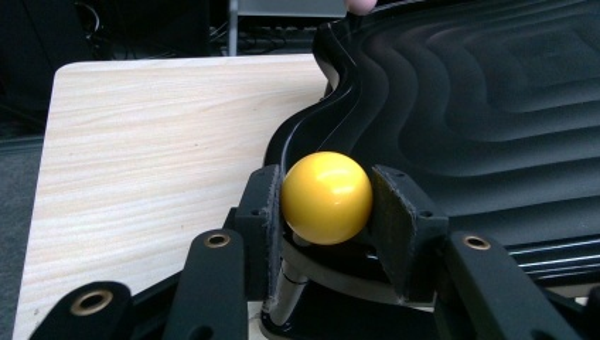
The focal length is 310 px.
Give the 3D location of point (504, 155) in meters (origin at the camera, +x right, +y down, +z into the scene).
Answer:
(0.098, -0.007, 0.146)

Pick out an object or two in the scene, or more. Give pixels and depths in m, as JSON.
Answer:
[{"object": "black wavy-ridged tray", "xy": [495, 106], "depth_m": 0.175}, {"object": "yellow ball", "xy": [326, 196], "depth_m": 0.091}]

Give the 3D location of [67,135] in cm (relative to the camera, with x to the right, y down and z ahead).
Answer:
(-21.4, -3.2, 28.0)

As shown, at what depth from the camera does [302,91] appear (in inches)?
15.58

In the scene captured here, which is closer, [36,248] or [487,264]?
[487,264]

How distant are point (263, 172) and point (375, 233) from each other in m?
0.040

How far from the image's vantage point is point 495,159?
0.475ft

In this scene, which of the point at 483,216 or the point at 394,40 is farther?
the point at 394,40

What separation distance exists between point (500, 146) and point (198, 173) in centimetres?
22.6

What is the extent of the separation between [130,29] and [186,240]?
59.39 inches

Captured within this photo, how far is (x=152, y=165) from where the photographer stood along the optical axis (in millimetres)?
272

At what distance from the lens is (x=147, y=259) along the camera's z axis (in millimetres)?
213

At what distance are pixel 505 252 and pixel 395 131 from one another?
0.115 meters

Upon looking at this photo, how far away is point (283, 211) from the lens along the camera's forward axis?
3.89 inches

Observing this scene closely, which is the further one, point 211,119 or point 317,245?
point 211,119

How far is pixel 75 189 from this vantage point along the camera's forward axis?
24.3 cm

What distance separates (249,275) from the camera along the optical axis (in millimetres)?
76

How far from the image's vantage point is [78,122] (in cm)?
29.3
